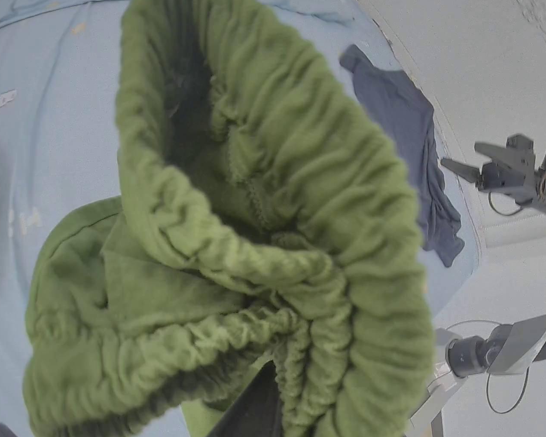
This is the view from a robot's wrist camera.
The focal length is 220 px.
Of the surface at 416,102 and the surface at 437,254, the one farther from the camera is the surface at 416,102.
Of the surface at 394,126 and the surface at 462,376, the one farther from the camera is the surface at 394,126.
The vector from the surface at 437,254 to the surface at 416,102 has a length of 0.54 m.
